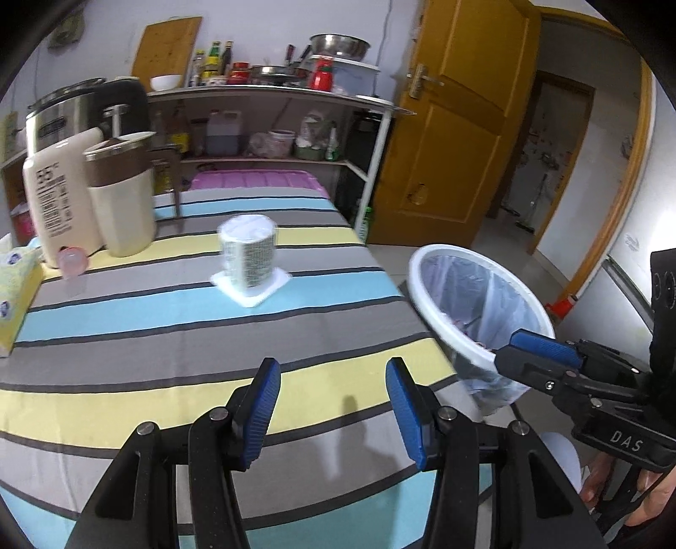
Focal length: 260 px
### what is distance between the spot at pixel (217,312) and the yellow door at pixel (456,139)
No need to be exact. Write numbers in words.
One hundred thirty-six centimetres

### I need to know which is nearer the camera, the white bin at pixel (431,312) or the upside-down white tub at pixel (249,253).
The upside-down white tub

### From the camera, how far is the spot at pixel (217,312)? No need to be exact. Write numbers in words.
Twenty-one centimetres

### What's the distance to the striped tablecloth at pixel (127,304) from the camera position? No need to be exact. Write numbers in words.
Nineteen centimetres

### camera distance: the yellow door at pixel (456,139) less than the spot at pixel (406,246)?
Yep

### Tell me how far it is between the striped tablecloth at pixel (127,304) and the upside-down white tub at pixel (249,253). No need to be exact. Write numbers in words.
Fourteen centimetres

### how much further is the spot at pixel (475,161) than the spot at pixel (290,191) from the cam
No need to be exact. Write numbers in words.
Seventy-two centimetres

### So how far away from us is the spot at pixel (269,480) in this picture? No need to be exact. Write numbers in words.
Twelve centimetres

